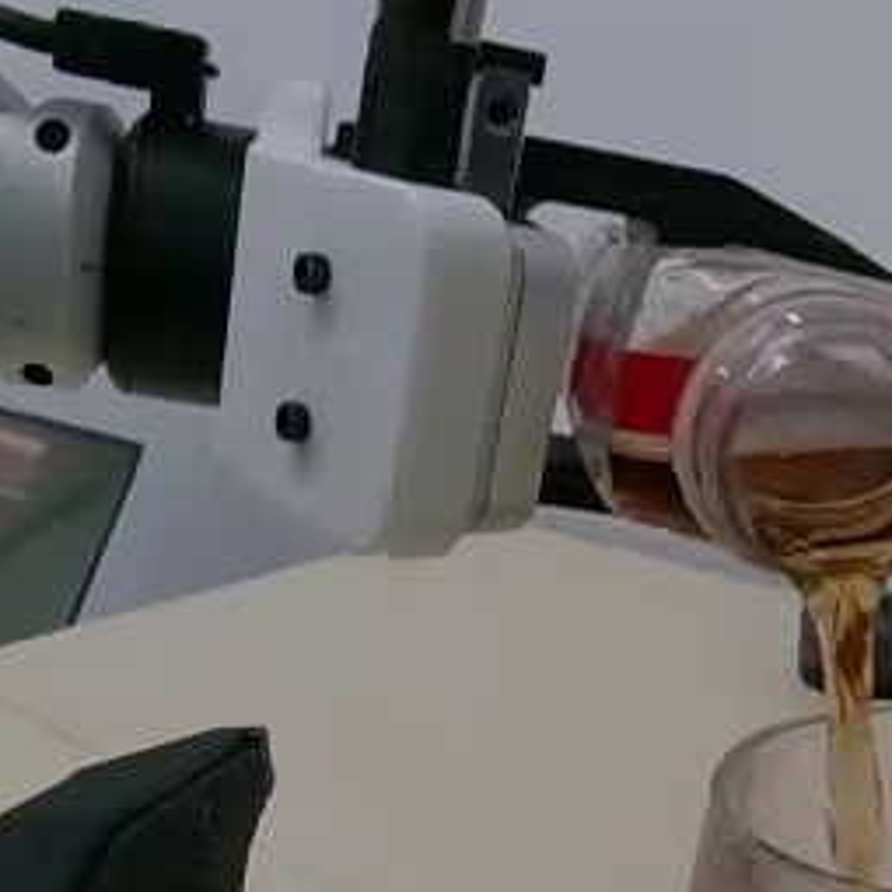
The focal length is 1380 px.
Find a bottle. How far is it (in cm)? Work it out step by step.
Position in the image: (771, 411)
Edges: (733, 555), (802, 266)
Apparent size = √((802 - 733)² + (555 - 266)²) = 297 px
Physical size ≈ 3.7 cm
Depth = focal length × physical size / apparent size = 1380 × 3.7 / 297 = 17.2 cm
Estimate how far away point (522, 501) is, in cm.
18.7
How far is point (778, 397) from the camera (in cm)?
16.7
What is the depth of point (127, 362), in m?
0.230
